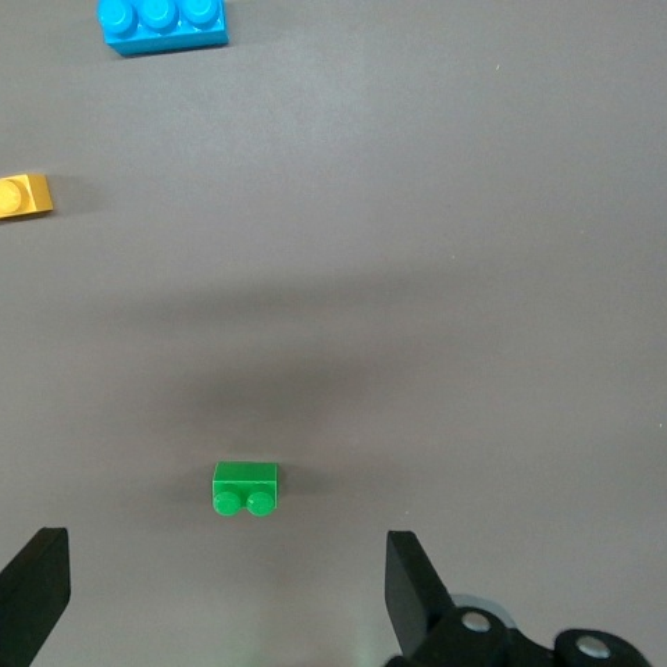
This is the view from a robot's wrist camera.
Horizontally speaking, is the block seen at (138, 27) between the green brick seen at (242, 485) and the left edge of the image? yes
Which way would a fan aimed from the green brick seen at (242, 485) at the block seen at (138, 27) push the air, right or left as seen by the camera? left
